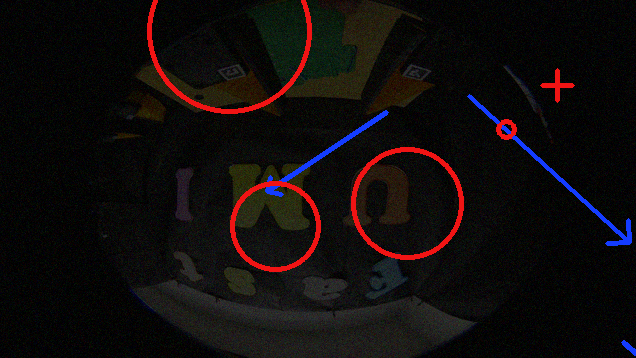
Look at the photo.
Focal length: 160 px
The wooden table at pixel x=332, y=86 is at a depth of 525 millimeters.
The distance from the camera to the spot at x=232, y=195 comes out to 600 millimeters.
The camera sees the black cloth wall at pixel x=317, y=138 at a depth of 616 millimeters.
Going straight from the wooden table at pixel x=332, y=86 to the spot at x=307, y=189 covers 474 millimeters.
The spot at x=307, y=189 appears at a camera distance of 620 millimeters.
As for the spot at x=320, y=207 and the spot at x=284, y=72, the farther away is the spot at x=320, y=207.
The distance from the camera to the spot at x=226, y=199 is 594 millimeters.
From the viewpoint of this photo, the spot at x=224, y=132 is 602 millimeters away.
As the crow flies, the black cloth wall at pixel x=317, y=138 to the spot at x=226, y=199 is 483 millimeters.
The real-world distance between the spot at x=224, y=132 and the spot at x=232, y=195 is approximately 325 millimeters.
